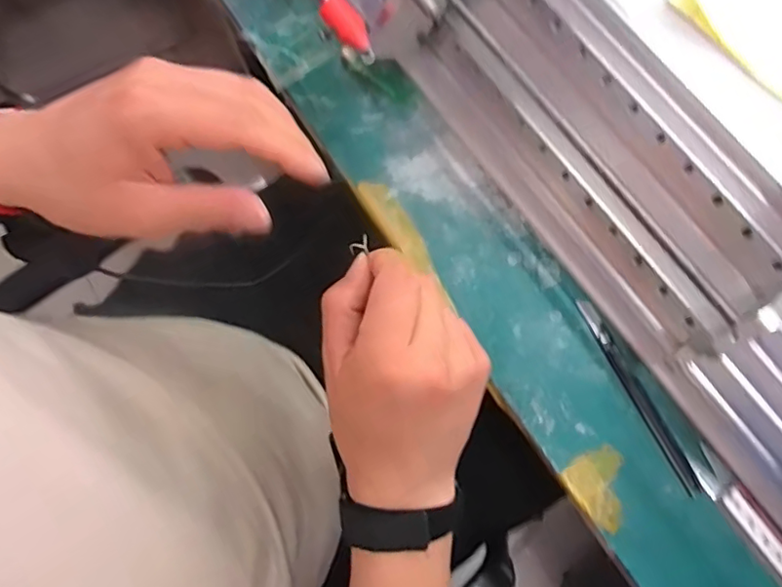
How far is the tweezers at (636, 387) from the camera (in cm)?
43.4
